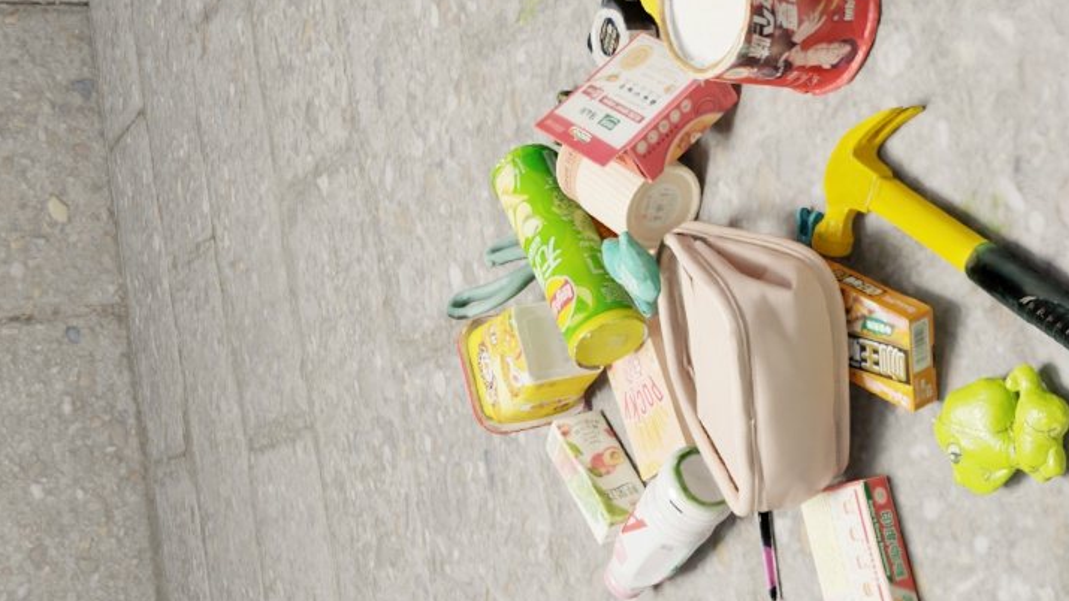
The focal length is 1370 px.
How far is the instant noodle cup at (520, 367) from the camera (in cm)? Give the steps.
Edge pixels: (473, 412), (601, 368)
Real span across the view ≈ 12.6 cm
Span in the image = √((601 - 473)² + (412 - 368)²) = 135 px
Depth = focal length × real span / span in the image = 1370 × 12.6 / 135 = 127.9 cm
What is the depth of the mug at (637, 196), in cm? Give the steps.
Edge pixels: (556, 178), (701, 197)
Real span across the view ≈ 12.6 cm
Span in the image = √((701 - 556)² + (197 - 178)²) = 146 px
Depth = focal length × real span / span in the image = 1370 × 12.6 / 146 = 118.2 cm
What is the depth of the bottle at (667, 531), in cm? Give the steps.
Edge pixels: (713, 475), (607, 589)
Real span across the view ≈ 13.4 cm
Span in the image = √((713 - 607)² + (589 - 475)²) = 156 px
Depth = focal length × real span / span in the image = 1370 × 13.4 / 156 = 117.7 cm
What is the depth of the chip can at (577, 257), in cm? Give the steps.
Edge pixels: (511, 150), (620, 358)
Real span across the view ≈ 21.0 cm
Span in the image = √((620 - 511)² + (358 - 150)²) = 235 px
Depth = focal length × real span / span in the image = 1370 × 21.0 / 235 = 122.4 cm
